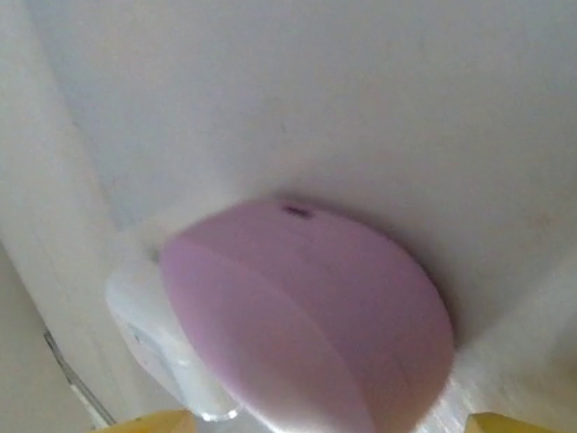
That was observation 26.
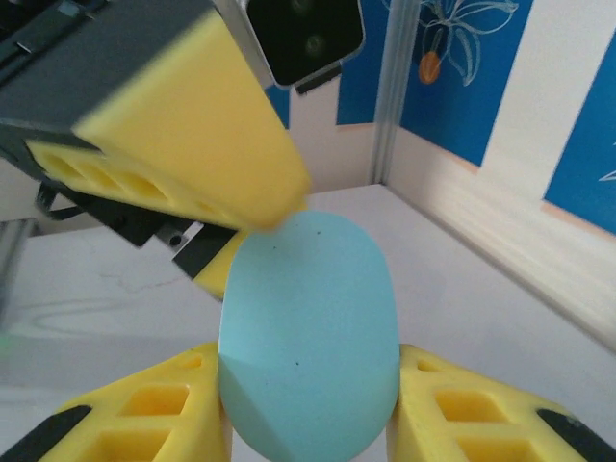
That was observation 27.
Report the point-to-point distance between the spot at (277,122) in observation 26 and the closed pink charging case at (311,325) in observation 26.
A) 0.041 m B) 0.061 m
A
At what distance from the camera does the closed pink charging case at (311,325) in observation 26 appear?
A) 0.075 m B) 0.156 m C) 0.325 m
A
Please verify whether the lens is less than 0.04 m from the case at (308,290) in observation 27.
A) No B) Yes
A
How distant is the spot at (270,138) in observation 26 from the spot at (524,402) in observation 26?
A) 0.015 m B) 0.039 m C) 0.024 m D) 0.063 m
D
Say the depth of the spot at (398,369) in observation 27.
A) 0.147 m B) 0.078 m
B
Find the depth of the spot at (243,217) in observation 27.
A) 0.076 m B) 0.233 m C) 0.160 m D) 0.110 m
A
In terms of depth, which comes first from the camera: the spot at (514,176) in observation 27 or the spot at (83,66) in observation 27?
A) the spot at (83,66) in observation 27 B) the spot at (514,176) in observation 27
A
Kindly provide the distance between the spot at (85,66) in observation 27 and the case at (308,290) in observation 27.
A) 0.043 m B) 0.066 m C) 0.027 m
B
